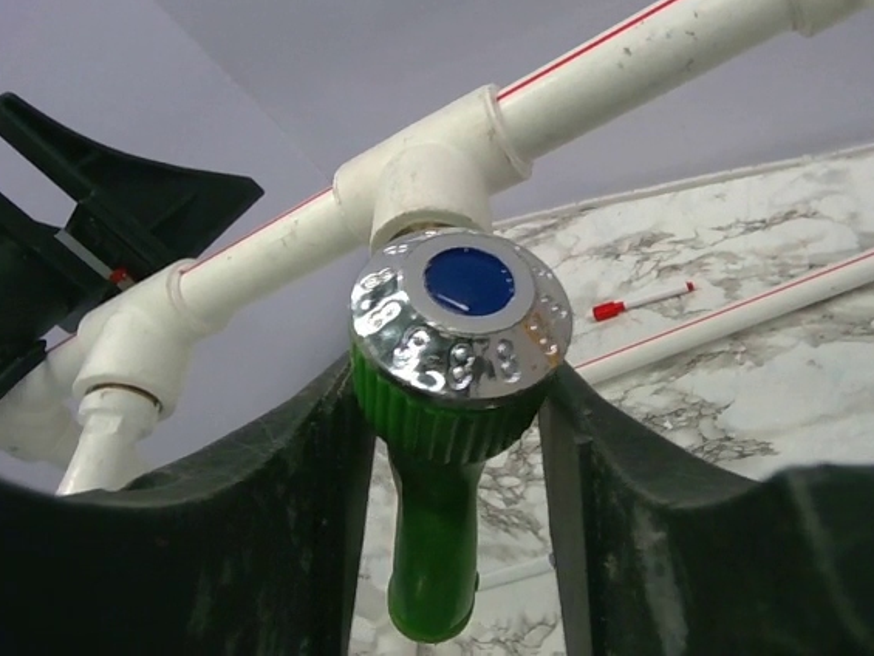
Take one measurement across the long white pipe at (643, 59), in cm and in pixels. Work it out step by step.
True span ≈ 2.4 cm
Edges: (624, 20), (661, 93)
Span in pixels = √((661 - 624)² + (93 - 20)²) = 82 px
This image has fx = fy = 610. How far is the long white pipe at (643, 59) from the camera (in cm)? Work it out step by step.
Distance = focal length × true span / span in pixels = 610 × 2.4 / 82 = 17.9 cm
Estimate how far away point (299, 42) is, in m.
0.730
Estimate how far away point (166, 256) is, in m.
0.276
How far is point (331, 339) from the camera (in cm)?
89.2
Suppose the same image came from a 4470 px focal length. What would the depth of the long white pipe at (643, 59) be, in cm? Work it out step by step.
Distance = focal length × true span / span in pixels = 4470 × 2.4 / 82 = 130.8 cm
